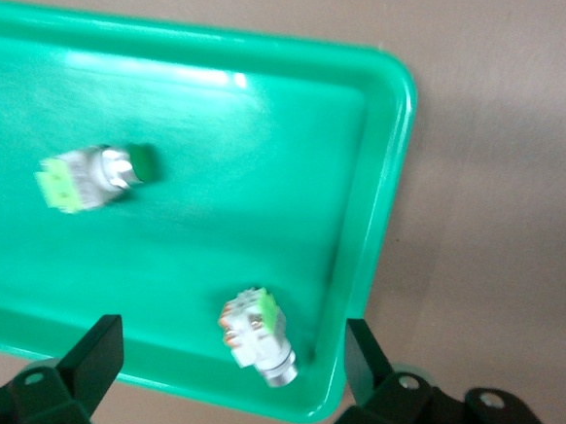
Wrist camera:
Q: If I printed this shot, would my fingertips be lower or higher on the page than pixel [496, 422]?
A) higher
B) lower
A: A
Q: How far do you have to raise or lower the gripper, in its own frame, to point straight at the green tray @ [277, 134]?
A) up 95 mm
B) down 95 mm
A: A
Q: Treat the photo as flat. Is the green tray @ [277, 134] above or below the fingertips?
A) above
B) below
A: A
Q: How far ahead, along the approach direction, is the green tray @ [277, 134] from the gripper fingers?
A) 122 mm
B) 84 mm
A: B
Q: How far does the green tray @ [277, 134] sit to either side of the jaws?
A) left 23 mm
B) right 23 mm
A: B
